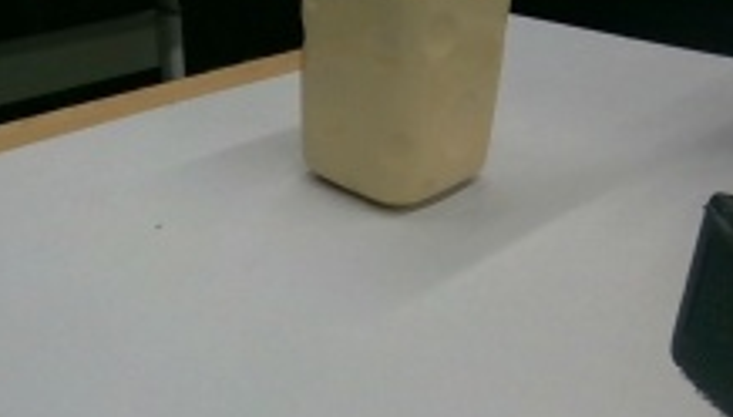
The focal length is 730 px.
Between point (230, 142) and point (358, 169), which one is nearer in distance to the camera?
point (358, 169)

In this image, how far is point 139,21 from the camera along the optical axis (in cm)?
184.9

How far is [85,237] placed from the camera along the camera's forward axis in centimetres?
34.0

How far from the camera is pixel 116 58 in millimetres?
1850

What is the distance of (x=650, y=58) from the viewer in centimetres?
63.7

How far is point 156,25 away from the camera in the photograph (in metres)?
1.881

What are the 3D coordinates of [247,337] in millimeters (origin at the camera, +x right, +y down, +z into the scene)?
(-47, 51, 280)

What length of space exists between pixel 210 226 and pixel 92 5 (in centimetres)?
196.5

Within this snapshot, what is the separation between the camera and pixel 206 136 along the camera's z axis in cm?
46.1

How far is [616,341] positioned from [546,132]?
0.216 m

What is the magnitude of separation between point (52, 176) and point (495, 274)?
25.1 centimetres

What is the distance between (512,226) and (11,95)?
163.9 cm

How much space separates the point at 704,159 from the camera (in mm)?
458

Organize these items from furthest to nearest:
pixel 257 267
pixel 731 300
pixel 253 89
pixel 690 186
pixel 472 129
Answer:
1. pixel 253 89
2. pixel 690 186
3. pixel 472 129
4. pixel 257 267
5. pixel 731 300

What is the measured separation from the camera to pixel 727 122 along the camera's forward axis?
51.1 centimetres

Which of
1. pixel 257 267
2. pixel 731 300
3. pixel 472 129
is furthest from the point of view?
pixel 472 129

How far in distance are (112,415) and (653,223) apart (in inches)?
10.88

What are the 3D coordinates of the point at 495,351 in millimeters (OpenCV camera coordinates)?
(48, 54, 283)

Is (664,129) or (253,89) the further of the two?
(253,89)

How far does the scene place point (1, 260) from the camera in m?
0.317

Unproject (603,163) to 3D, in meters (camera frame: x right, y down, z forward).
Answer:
(0.135, -0.025, 0.446)

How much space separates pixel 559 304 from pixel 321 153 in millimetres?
144

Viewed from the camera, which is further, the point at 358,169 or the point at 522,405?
the point at 358,169
